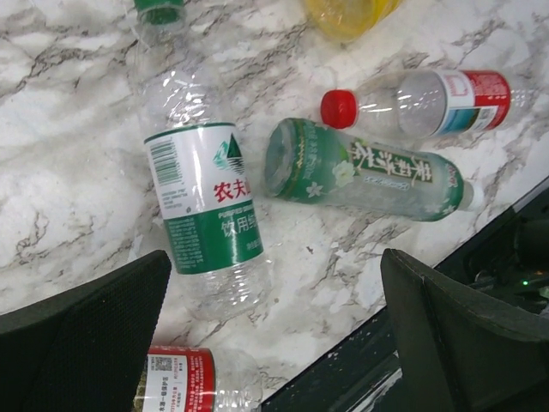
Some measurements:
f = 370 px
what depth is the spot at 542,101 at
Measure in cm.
47
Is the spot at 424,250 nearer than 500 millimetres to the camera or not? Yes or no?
Yes
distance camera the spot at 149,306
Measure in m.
0.13
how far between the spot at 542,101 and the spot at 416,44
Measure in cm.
22
